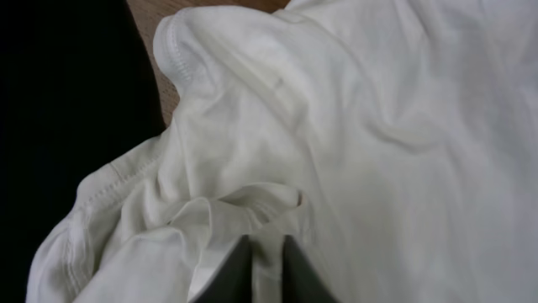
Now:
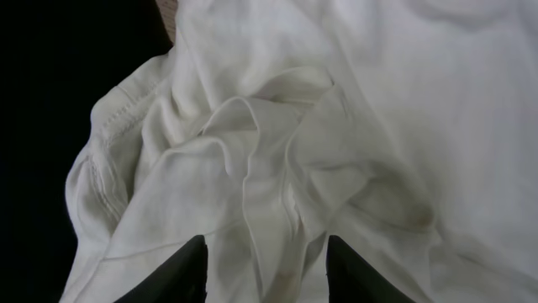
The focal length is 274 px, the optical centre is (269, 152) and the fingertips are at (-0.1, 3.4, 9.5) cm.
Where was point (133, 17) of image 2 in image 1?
[134, 98]
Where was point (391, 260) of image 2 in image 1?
out of view
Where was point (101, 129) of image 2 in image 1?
[86, 203]
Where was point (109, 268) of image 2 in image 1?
out of view
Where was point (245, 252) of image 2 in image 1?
out of view
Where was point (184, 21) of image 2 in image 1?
[181, 118]
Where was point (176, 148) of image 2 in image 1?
[144, 234]
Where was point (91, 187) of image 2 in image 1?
[60, 259]
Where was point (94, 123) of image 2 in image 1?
[80, 196]
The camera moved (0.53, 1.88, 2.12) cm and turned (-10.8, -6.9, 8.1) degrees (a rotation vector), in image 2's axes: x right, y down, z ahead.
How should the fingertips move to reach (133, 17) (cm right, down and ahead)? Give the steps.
In image 1: (134, 98)
Lens distortion: small
With the camera's turn undone = (134, 98) rotated by (10.8, 6.9, -8.1) degrees = (158, 64)
Disparity in y = 64 − 17 = 47 px
Pixels from centre = 64 − 152 = -88 px
Depth = (focal length × move down − pixels from centre × move ahead) / disparity = (274 × 1.88 − (-88) × 2.12) / 47 = (515.12 − (-186.56)) / 47 = 701.68 / 47 = 14.9 cm
Right of the camera = (x − centre x) × depth / focal length = (133 − 269) × 14.9 / 274 = -7.4 cm
Down from the camera = (y − centre y) × depth / focal length = (17 − 152) × 14.9 / 274 = -7.3 cm
Offset = (right, down, depth) − fingertips = (-7.4, -7.3, 14.9) − (-0.1, 3.4, 9.5) = (-7.3, -10.7, 5.4) cm
Between the fingers? no
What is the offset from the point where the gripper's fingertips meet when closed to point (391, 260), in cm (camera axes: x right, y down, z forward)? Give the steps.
In image 1: out of view, so can't triangulate
Depth by eye ≈ 14.5 cm
Right of the camera = (x − centre x) × depth / focal length = (391 − 269) × 14.5 / 274 = 6.5 cm
Down from the camera = (y − centre y) × depth / focal length = (260 − 152) × 14.5 / 274 = 5.7 cm
Offset = (right, down, depth) − fingertips = (6.5, 5.7, 14.5) − (-0.1, 3.4, 9.5) = (6.6, 2.3, 5.0) cm
Between the fingers? no
